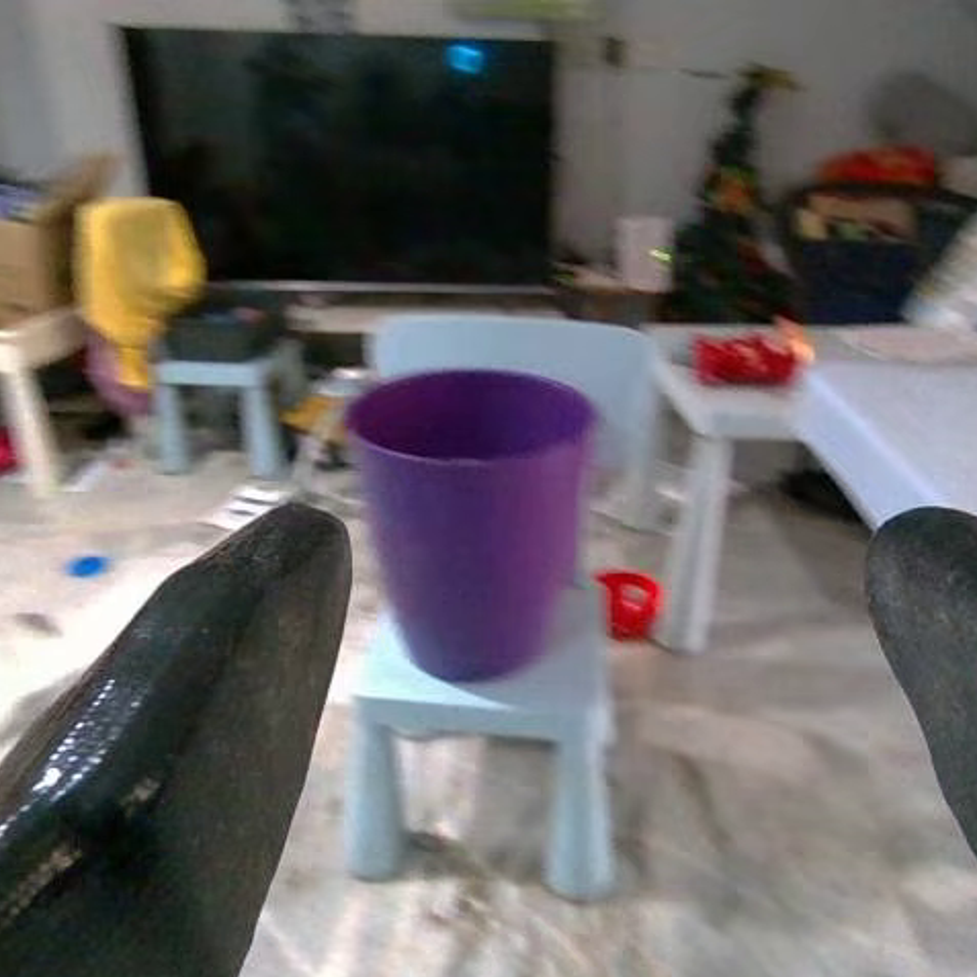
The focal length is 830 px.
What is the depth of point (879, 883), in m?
1.057
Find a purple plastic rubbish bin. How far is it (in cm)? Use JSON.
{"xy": [484, 517], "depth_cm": 84.0}
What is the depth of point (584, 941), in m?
0.977
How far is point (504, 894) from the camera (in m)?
1.034
